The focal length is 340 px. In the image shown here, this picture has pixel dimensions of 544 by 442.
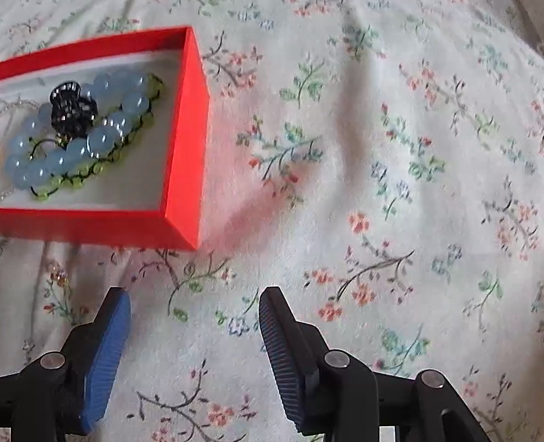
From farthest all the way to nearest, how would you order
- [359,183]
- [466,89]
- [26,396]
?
1. [466,89]
2. [359,183]
3. [26,396]

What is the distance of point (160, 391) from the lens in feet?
0.439

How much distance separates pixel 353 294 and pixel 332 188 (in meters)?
0.054

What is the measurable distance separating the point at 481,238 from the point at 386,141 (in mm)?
81

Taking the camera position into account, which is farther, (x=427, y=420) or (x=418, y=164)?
(x=418, y=164)

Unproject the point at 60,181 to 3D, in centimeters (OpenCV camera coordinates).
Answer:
(-9.2, -1.7, 12.5)

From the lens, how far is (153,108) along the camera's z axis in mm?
137

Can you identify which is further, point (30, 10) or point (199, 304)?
point (30, 10)

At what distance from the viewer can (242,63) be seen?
0.637 feet

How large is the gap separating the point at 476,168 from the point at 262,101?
0.142 m

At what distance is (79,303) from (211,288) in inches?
2.83

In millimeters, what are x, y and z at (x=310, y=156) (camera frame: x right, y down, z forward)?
(21, -34, 177)

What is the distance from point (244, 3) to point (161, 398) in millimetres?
258

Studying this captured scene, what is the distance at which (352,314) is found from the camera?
15.6 centimetres

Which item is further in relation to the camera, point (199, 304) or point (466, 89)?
point (466, 89)

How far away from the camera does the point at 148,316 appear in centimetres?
14.4

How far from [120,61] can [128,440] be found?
18.6 centimetres

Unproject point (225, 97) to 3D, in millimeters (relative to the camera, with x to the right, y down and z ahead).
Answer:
(-25, -73, 187)

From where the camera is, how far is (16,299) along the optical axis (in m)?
0.147

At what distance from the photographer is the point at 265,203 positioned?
16.7cm

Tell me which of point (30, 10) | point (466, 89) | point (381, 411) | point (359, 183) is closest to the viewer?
point (381, 411)

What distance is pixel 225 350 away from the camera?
0.474ft

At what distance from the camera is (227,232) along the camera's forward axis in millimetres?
161
